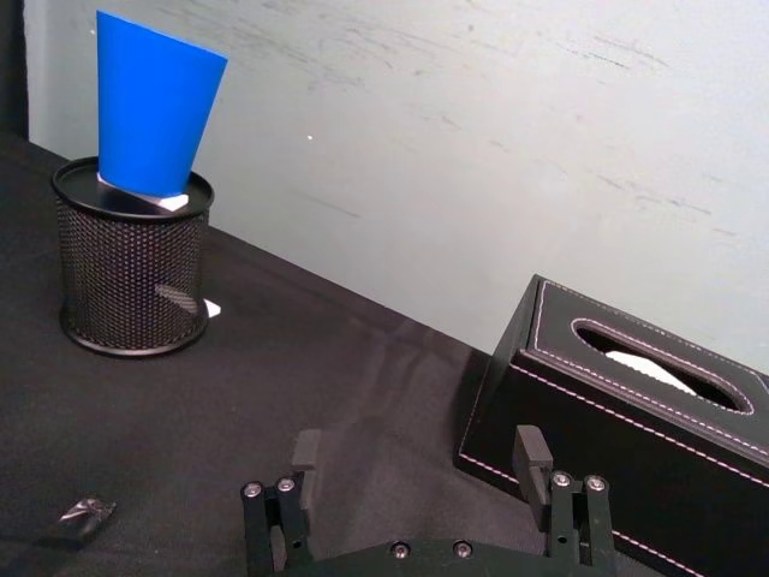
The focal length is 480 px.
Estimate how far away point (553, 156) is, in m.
0.619
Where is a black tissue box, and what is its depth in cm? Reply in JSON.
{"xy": [681, 456], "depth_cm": 23.9}
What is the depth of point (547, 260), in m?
0.675
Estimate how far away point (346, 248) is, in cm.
76.5
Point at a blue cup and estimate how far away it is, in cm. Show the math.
Location: (159, 81)
Endpoints: (113, 184), (163, 35)
Size in the image = sqrt((163 - 113)^2 + (184 - 35)^2) = 157 px
Real size ≈ 8.1 cm
Depth = focal length * real size / size in the image = 480 * 8.1 / 157 = 24.8 cm
